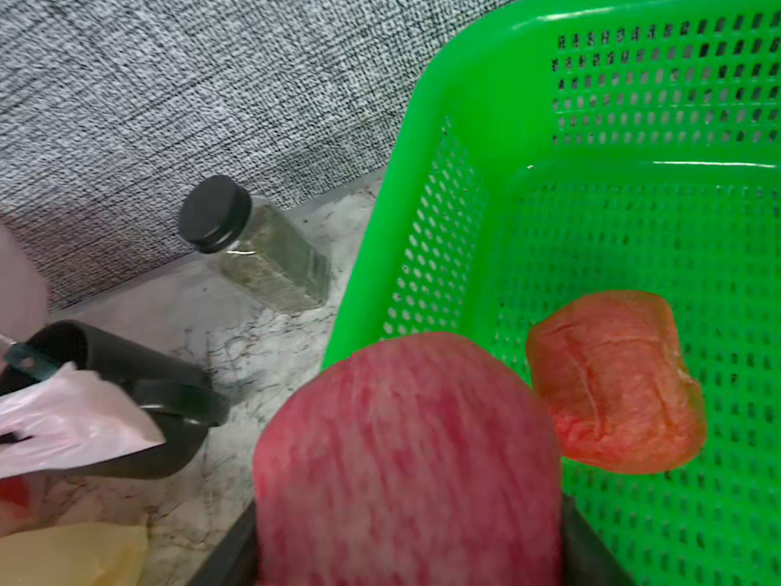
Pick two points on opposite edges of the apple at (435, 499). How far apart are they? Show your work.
Actual size ≈ 5.8 cm
Endpoints: (257, 502), (560, 497)
Apparent size = √((560 − 257)² + (502 − 497)²) = 303 px
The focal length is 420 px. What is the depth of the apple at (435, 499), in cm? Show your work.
Distance = focal length × actual size ÷ apparent size = 420 × 5.8 ÷ 303 = 8.0 cm
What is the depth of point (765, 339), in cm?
21.2
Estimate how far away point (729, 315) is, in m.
0.22
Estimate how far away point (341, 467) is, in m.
0.07
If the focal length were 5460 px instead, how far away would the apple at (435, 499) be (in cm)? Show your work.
Distance = focal length × actual size ÷ apparent size = 5460 × 5.8 ÷ 303 = 104.5 cm
